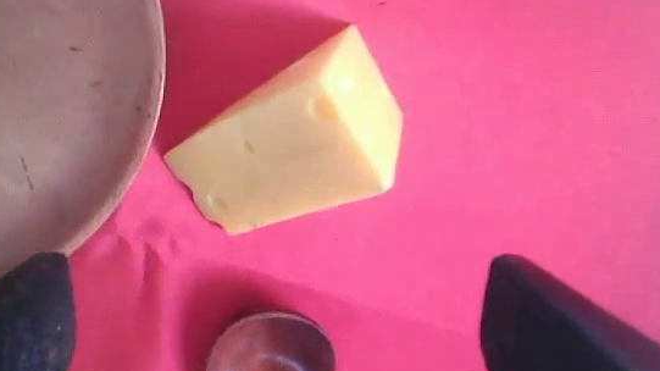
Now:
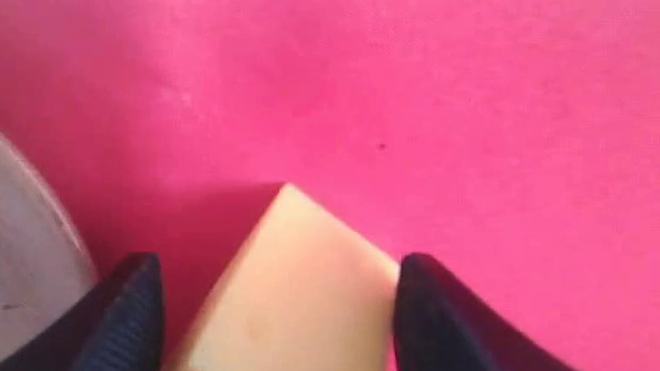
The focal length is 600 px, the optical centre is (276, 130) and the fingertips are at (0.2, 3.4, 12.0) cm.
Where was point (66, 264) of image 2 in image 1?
[140, 26]
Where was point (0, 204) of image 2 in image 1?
out of view
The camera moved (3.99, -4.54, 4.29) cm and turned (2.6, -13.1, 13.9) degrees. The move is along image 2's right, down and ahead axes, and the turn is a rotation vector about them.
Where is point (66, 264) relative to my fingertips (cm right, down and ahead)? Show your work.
Same point in image 1: (140, 26)
Lens distortion: small
Without the rotation = (140, 26) rotated by (-2.6, 13.1, -13.9) degrees = (262, 74)
Shift in x = 262 - 66 = 196 px
Pixels from centre = 262 - 276 = -14 px
Depth = (focal length × move right - pixels from centre × move ahead) / shift = (600 × 3.99 - (-14) × 4.29) / 196 = (2394 - (-60.06)) / 196 = 2454.06 / 196 = 12.5 cm
Right of the camera = (x - centre x) × depth / focal length = (66 - 276) × 12.5 / 600 = -4.4 cm
Down from the camera = (y - centre y) × depth / focal length = (264 - 130) × 12.5 / 600 = 2.8 cm
Offset = (right, down, depth) - fingertips = (-4.4, 2.8, 12.5) - (0.2, 3.4, 12.0) = (-4.6, -0.6, 0.5) cm
Would the fingertips close on that exact spot? maybe
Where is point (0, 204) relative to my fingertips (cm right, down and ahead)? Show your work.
Same point in image 1: out of view, so can't triangulate
Depth ≈ 13.0 cm
Right of the camera = (x - centre x) × depth / focal length = (0 - 276) × 13.0 / 600 = -6.0 cm
Down from the camera = (y - centre y) × depth / focal length = (204 - 130) × 13.0 / 600 = 1.6 cm
Offset = (right, down, depth) - fingertips = (-6.0, 1.6, 13.0) - (0.2, 3.4, 12.0) = (-6.2, -1.8, 1.0) cm
Would the fingertips close on that exact spot? no
